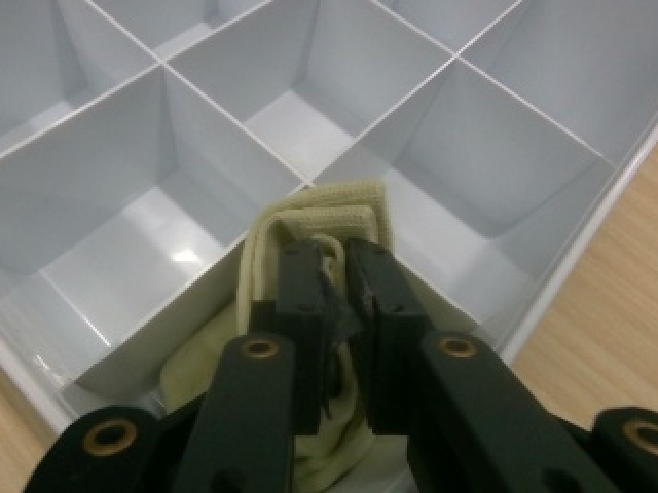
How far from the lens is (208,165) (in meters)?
0.161

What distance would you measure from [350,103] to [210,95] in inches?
2.64

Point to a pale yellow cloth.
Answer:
(323, 220)

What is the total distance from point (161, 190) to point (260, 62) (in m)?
0.066

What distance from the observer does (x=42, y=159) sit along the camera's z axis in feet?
0.399

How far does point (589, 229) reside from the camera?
0.353 ft

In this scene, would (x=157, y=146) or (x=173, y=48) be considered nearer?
(x=157, y=146)

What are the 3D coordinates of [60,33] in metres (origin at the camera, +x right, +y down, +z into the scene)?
(-0.103, -0.082, 0.161)

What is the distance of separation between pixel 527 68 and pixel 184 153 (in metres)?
0.161

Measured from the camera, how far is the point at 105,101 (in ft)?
0.422

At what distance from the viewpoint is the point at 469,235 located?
0.197 metres

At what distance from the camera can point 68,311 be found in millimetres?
150

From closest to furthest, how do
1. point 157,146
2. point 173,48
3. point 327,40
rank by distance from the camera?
point 157,146 < point 327,40 < point 173,48

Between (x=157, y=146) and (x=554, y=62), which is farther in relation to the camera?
(x=554, y=62)

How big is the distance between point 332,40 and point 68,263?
13.9 cm

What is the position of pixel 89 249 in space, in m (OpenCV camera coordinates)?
(-0.090, 0.001, 0.160)

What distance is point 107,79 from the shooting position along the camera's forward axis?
0.168m

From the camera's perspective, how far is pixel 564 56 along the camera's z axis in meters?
0.204
